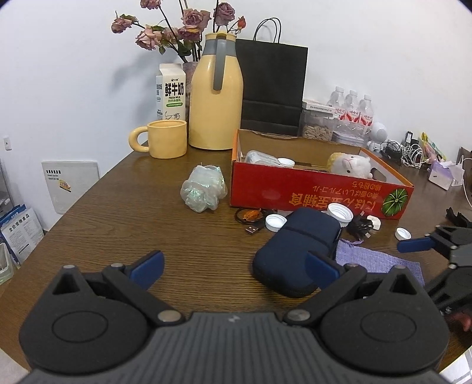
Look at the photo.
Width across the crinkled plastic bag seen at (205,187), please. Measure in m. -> approximately 0.053 m
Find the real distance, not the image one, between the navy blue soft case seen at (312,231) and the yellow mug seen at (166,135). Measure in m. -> approximately 0.375 m
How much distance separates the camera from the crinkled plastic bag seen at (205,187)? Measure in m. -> approximately 0.284 m
